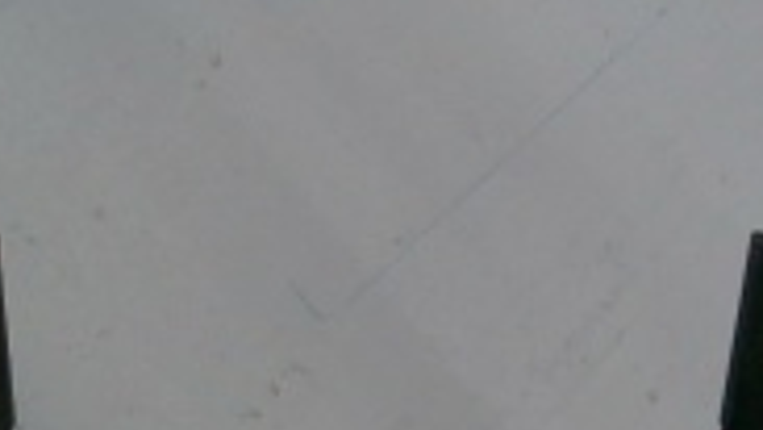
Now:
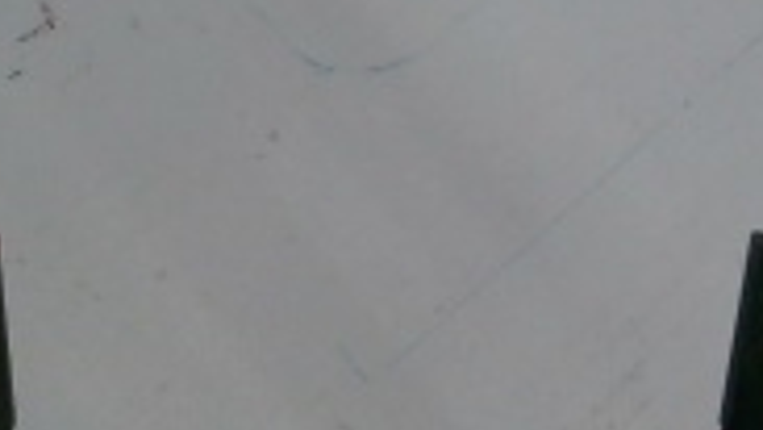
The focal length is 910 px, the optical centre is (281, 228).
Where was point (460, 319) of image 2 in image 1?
[422, 251]
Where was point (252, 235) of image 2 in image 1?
[195, 169]
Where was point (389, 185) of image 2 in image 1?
[342, 111]
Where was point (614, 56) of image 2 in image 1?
out of view
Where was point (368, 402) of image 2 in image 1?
[325, 342]
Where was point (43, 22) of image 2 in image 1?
out of view
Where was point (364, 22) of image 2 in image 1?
out of view
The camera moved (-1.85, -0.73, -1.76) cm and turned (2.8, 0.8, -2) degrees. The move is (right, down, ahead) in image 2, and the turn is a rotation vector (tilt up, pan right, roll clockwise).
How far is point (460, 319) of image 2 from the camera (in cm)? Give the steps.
Match in image 1: (422, 251)
Lens distortion: small
Corrected for the turn = (422, 251) rotated by (-2.8, -0.8, 2) degrees = (408, 300)
Parallax in x = 408 - 460 = -52 px
Pixels from centre = 408 - 281 = 127 px
Depth = (focal length * move right - pixels from centre * move ahead) / parallax = (910 * (-1.85) - 127 * (-1.76)) / (-52) = (-1683.5 - (-223.52)) / (-52) = -1459.98 / (-52) = 28.1 cm
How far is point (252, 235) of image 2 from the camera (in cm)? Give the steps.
Match in image 1: (195, 169)
Lens distortion: small
Corrected for the turn = (195, 169) rotated by (-2.8, -0.8, 2) degrees = (184, 210)
Parallax in x = 184 - 252 = -68 px
Pixels from centre = 184 - 281 = -97 px
Depth = (focal length * move right - pixels from centre * move ahead) / parallax = (910 * (-1.85) - (-97) * (-1.76)) / (-68) = (-1683.5 - 170.72) / (-68) = -1854.22 / (-68) = 27.3 cm
